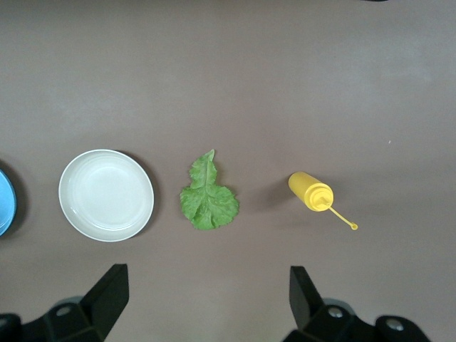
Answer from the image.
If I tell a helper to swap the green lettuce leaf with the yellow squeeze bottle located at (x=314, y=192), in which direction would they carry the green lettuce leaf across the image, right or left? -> right
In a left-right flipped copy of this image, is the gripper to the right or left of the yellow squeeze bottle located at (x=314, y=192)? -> right
